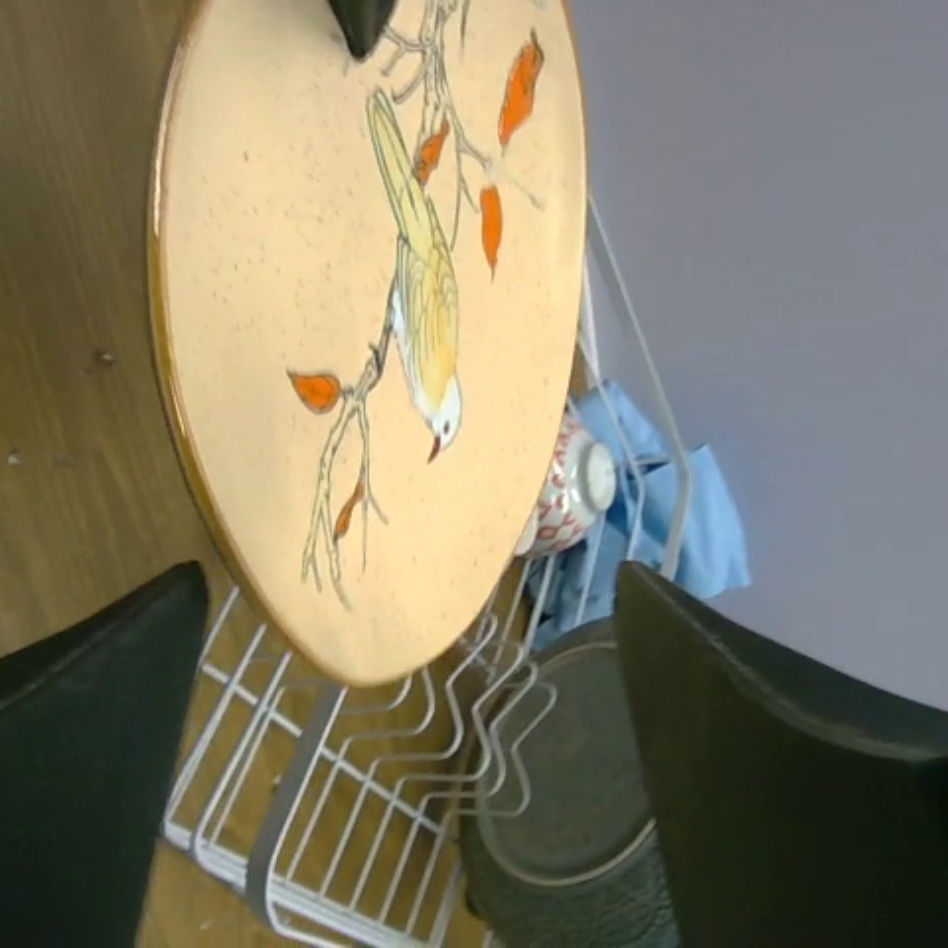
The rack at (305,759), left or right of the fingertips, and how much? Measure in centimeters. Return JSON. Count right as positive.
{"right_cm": -3.9}
